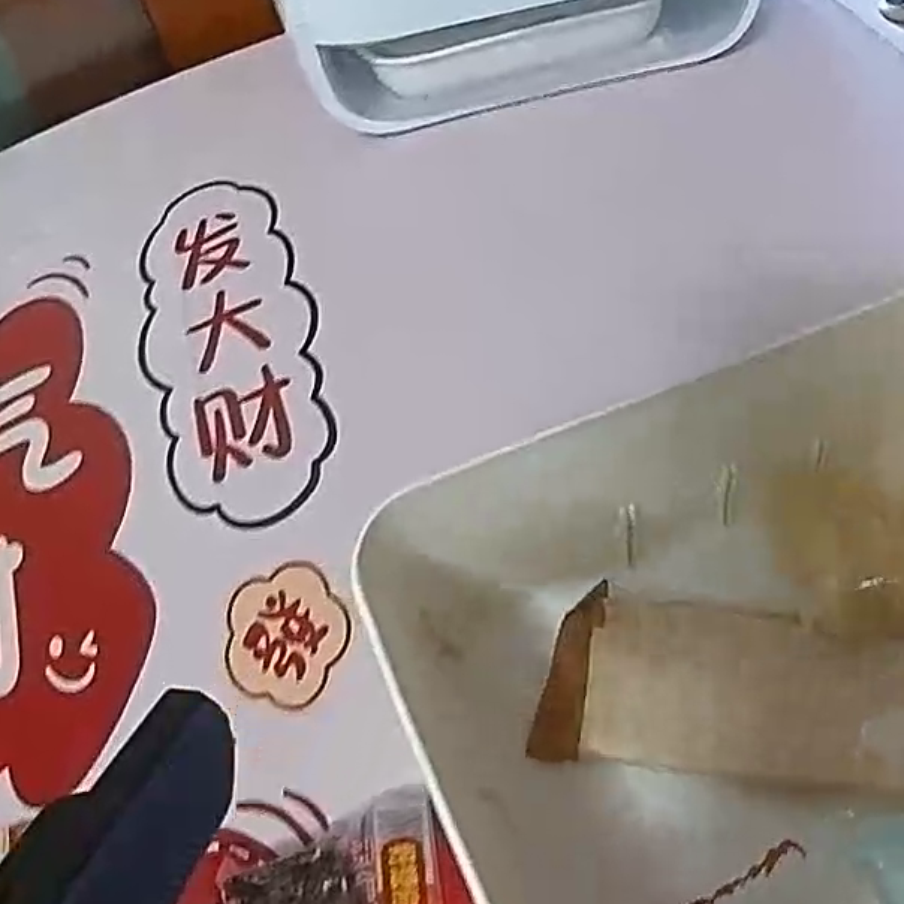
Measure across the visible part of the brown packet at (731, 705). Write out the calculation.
Real size ≈ 5.6 cm
Edge pixels: (722, 777), (744, 606)
Apparent size = √((744 − 722)² + (777 − 606)²) = 172 px
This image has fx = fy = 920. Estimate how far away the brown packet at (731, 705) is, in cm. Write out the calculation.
Depth = focal length × real size / apparent size = 920 × 5.6 / 172 = 30.0 cm
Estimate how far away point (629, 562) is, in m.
0.314
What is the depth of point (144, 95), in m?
0.516
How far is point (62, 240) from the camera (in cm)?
44.8
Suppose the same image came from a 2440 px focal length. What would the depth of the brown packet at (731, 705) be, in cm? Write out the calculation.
Depth = focal length × real size / apparent size = 2440 × 5.6 / 172 = 79.4 cm
